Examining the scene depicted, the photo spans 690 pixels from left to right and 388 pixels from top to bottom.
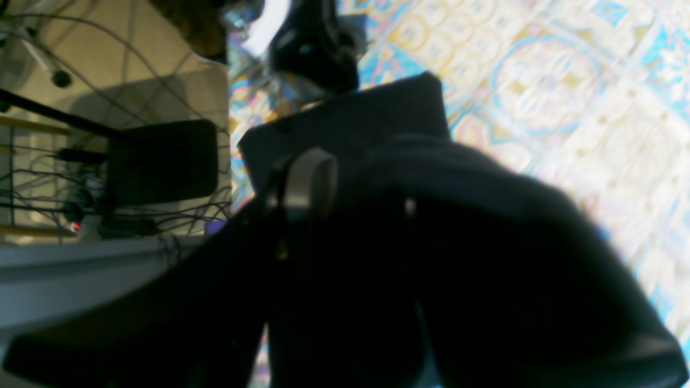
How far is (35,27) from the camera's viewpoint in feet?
3.643

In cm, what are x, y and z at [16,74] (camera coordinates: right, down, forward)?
(-128.1, -46.8, 112.0)

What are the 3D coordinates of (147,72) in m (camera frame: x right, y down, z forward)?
(-0.698, -0.430, 1.032)

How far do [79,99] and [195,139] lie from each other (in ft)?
1.673

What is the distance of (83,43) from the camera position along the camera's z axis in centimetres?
107.6

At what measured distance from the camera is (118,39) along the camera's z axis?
105.6cm

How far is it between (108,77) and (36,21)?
16.64 inches

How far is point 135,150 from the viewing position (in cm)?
100.1

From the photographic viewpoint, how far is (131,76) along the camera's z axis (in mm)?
1040

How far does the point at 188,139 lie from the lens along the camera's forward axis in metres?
0.983

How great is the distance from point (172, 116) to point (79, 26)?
0.544 metres

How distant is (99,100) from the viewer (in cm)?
105.2

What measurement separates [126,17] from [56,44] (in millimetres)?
312

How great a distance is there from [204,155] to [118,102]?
1.308ft

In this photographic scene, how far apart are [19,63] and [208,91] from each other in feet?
2.723

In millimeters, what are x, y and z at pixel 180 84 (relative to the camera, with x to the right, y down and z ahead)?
(-567, -379, 1011)

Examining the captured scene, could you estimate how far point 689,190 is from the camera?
20.1cm

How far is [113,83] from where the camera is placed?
1.049 m
